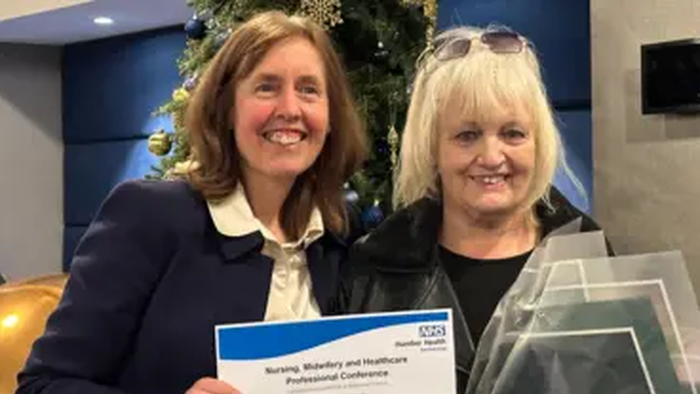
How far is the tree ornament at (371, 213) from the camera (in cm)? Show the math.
Edge pixels: (361, 221), (383, 209)
Actual span ≈ 4.8 cm
Span in pixels = √((383 − 361)² + (221 − 209)²) = 25 px
Focal length ≈ 1040 px
Distance from the camera = focal length × actual span ÷ span in pixels = 1040 × 4.8 ÷ 25 = 199.7 cm
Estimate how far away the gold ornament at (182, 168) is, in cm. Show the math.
Edge pixels: (170, 171), (198, 165)
Actual span ≈ 4.1 cm
Span in pixels = √((198 − 170)² + (171 − 165)²) = 29 px
Distance from the camera = focal length × actual span ÷ span in pixels = 1040 × 4.1 ÷ 29 = 147.0 cm
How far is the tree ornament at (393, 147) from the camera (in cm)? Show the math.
Edge pixels: (391, 125), (393, 170)
Actual span ≈ 9.8 cm
Span in pixels = √((393 − 391)² + (170 − 125)²) = 45 px
Distance from the camera = focal length × actual span ÷ span in pixels = 1040 × 9.8 ÷ 45 = 226.5 cm
